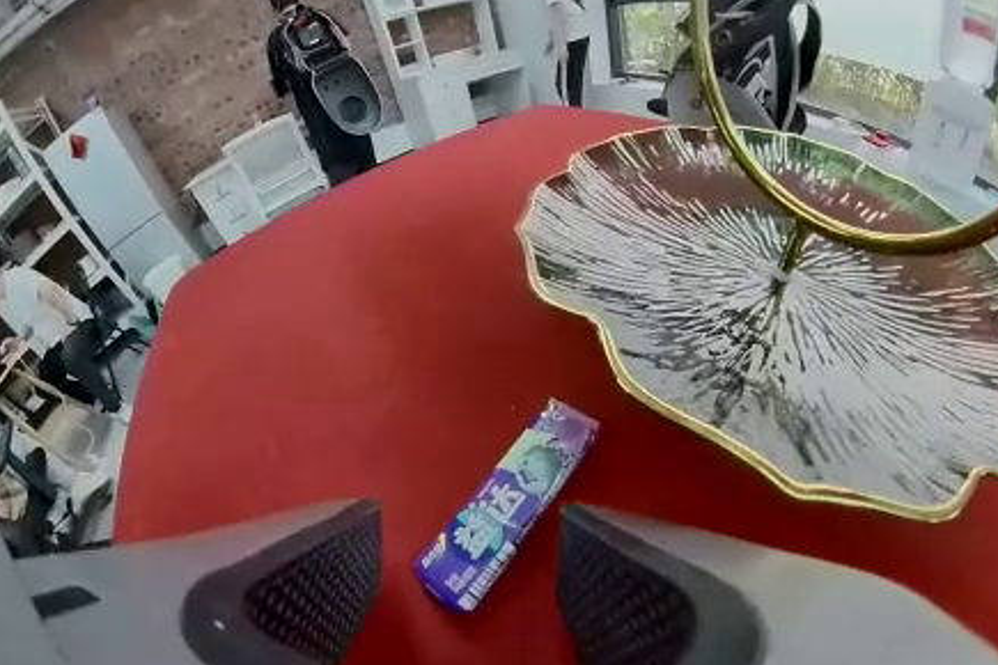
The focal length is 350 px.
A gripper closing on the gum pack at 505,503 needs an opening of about 0.021 meters.
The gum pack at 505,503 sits 0.108 meters from the camera.
